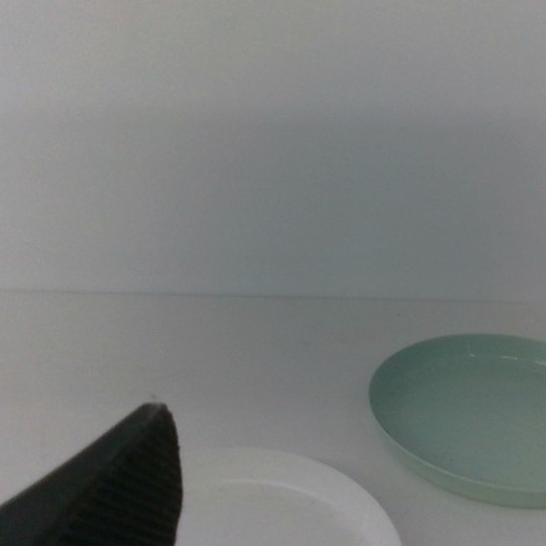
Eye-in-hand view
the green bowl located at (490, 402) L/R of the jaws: right
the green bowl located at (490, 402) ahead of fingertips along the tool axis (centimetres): 33.6
